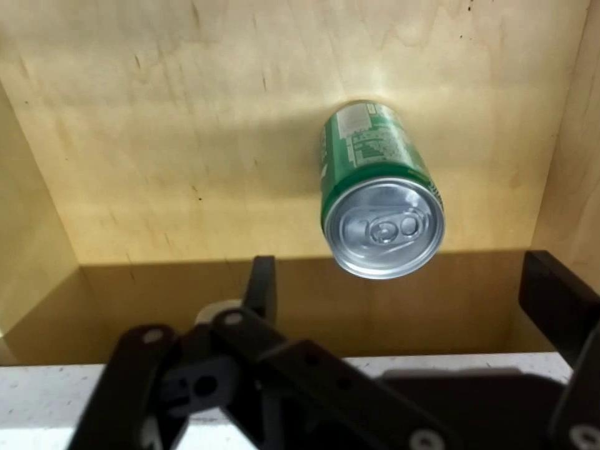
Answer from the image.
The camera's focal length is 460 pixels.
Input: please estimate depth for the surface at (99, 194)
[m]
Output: 0.322 m
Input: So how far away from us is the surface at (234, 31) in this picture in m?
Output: 0.257 m
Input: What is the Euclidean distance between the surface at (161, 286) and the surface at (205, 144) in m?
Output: 0.132 m
